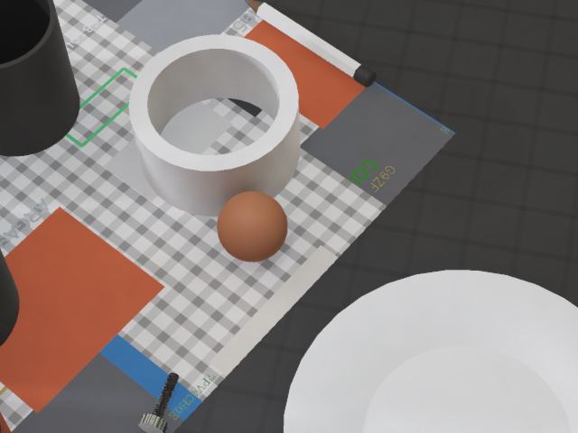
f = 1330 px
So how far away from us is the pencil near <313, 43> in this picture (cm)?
82.6 cm.

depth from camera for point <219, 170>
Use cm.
73.2 cm.

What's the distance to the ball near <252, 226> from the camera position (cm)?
72.4 cm.

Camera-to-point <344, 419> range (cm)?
69.4 cm.

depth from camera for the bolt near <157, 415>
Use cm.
69.7 cm.

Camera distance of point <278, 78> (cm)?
76.4 cm.

